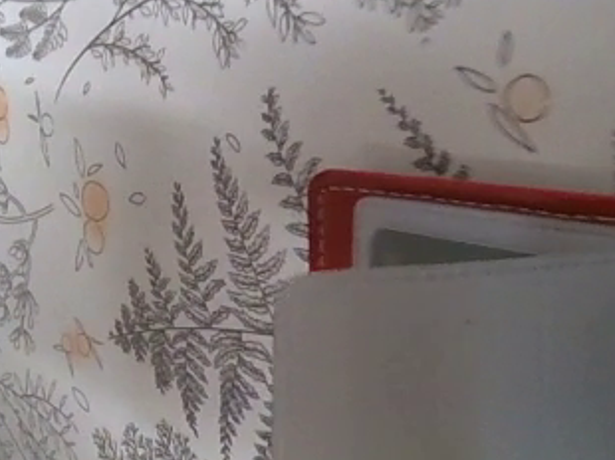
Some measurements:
### Would you say the spot at (x=308, y=377) sits under 20 cm away from the camera?
yes

### Would you say the spot at (x=572, y=153) sits under 6 cm away from the camera?
no

### Would you say the spot at (x=334, y=68) sits under 30 cm away from the camera?
yes

### Would you say the spot at (x=461, y=411) sits under 4.8 cm away from the camera?
no

### Would you say the spot at (x=139, y=58) sits under 9 cm away from the camera?
no

